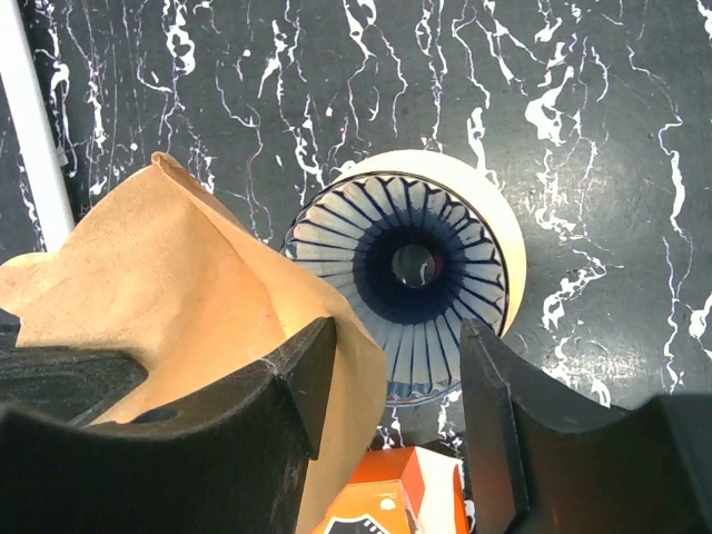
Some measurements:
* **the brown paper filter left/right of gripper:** left
